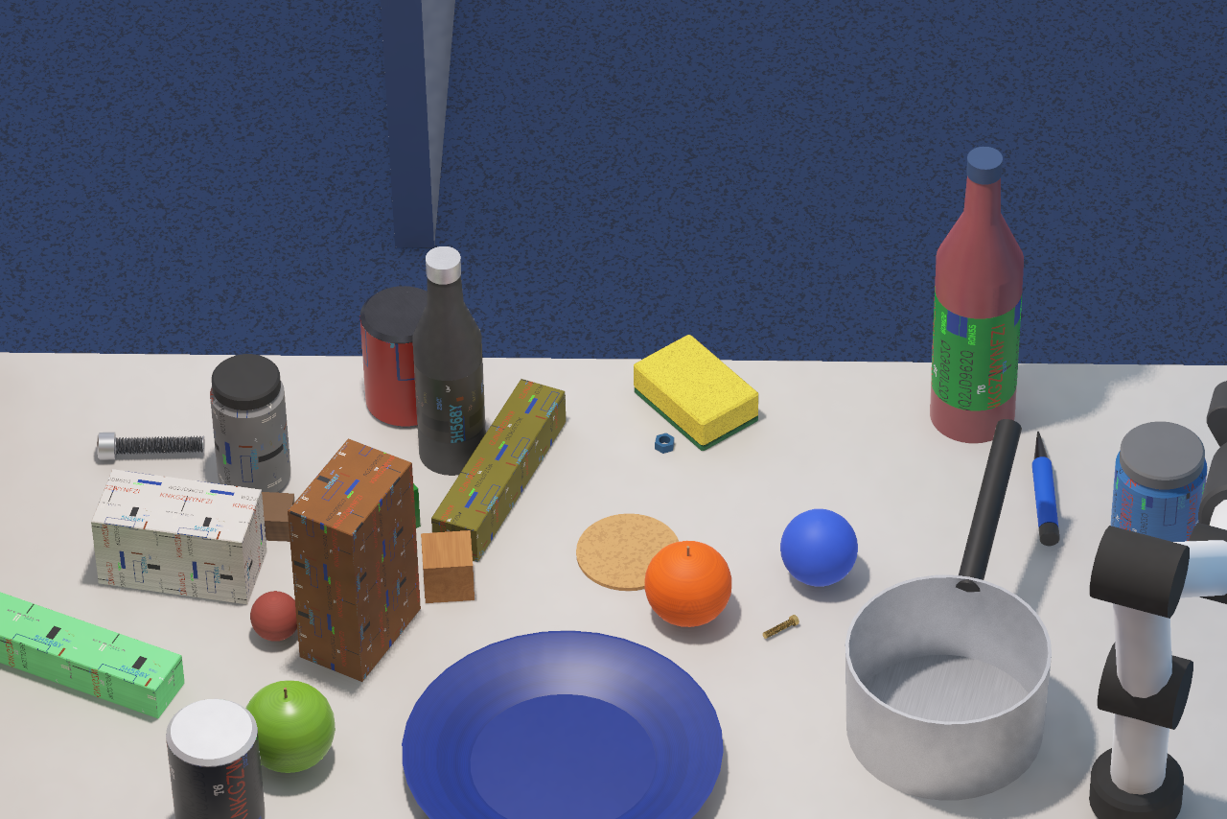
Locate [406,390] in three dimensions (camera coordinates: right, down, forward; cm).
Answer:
(-18.3, -1.7, 439.4)

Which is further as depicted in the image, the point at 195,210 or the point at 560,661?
the point at 195,210

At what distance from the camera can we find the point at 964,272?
427.5 centimetres

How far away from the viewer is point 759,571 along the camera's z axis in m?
4.294

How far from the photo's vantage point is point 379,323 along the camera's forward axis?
436.7 cm

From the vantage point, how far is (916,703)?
4.173 metres

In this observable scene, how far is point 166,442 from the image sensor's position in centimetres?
439.6

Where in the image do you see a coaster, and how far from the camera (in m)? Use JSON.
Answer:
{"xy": [621, 549], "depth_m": 4.309}

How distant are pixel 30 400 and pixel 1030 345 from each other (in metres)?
1.627

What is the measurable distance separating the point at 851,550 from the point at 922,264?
1632mm

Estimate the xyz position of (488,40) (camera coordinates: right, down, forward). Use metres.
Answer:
(-0.155, -0.457, 6.154)

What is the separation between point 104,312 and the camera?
5804 millimetres

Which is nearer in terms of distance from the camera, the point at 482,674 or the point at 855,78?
the point at 482,674

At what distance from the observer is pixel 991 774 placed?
13.411 ft

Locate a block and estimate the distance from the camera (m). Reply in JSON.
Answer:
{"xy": [277, 515], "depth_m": 4.317}

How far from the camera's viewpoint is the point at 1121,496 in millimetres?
4252

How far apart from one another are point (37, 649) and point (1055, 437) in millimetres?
922

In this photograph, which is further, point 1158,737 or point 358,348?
point 358,348

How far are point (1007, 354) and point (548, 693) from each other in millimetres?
516
